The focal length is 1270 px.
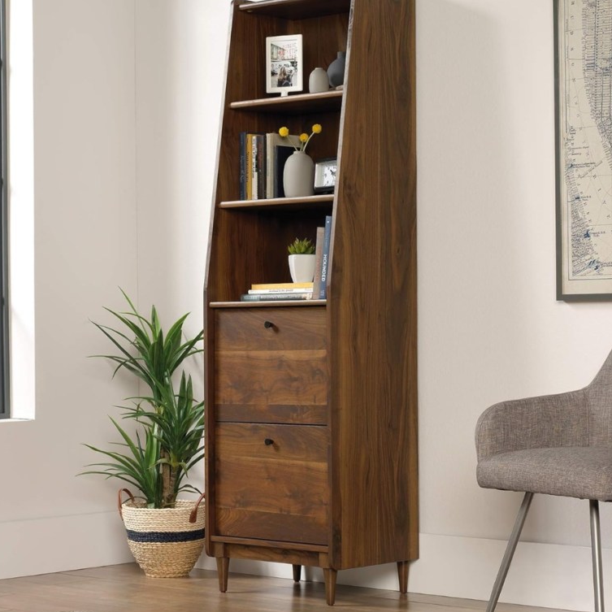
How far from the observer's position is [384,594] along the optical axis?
4231 millimetres

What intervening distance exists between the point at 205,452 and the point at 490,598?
119cm

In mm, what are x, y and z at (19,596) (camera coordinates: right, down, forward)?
(-957, 970, 4222)

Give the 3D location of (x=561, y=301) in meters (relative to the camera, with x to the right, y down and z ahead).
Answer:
(0.81, -0.01, 4.02)

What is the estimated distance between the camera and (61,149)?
4931mm

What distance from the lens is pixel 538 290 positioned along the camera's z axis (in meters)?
4.07

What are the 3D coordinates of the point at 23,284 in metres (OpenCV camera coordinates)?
(-1.08, -0.08, 4.84)

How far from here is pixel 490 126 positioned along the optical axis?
13.8 ft

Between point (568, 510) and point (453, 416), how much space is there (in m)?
0.50

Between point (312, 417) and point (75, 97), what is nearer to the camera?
point (312, 417)

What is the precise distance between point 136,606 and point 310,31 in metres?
2.11

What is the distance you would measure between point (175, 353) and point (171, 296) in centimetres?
34

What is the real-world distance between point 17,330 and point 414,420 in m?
1.61

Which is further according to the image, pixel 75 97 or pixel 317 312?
pixel 75 97

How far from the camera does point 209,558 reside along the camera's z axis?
4857 millimetres

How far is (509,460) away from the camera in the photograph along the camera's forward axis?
11.0ft

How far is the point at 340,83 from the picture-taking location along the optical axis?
4.25 metres

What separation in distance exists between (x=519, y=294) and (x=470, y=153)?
51cm

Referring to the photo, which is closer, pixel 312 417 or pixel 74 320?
pixel 312 417

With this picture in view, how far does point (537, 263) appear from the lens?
408cm

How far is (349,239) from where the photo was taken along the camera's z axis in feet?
13.2
